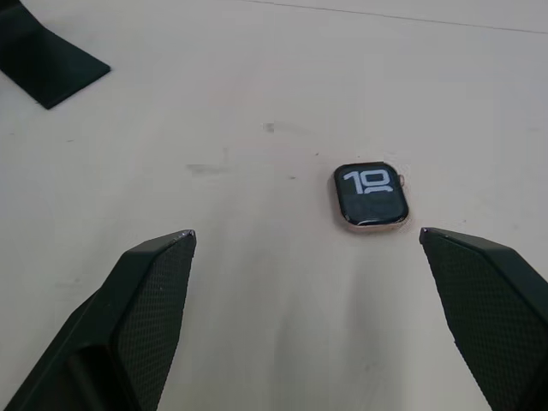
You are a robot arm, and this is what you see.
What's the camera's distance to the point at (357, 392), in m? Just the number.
0.123
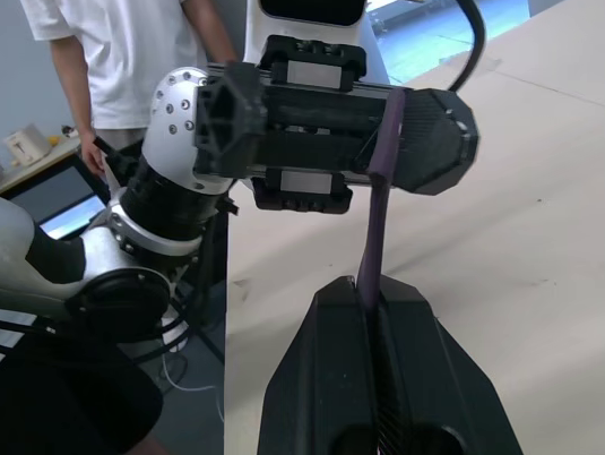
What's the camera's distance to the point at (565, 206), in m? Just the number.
0.312
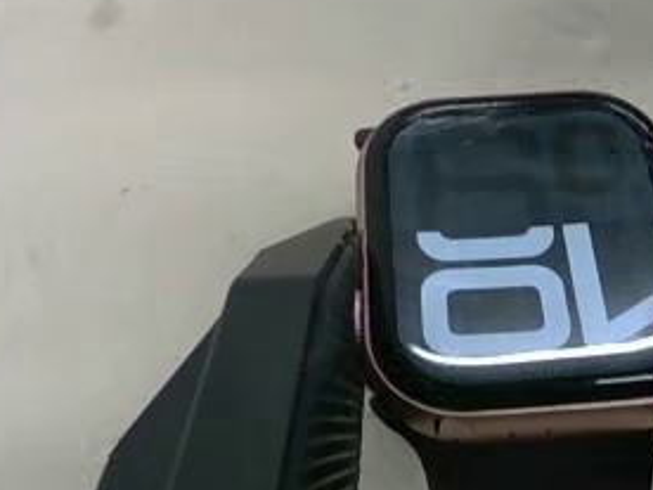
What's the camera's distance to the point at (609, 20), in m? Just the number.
0.270
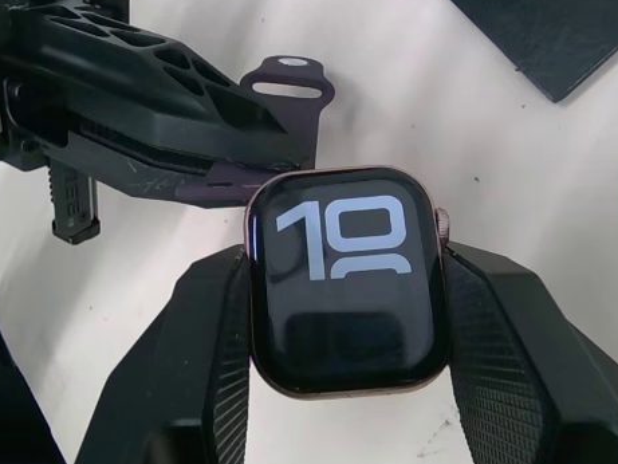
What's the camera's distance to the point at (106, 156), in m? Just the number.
0.122
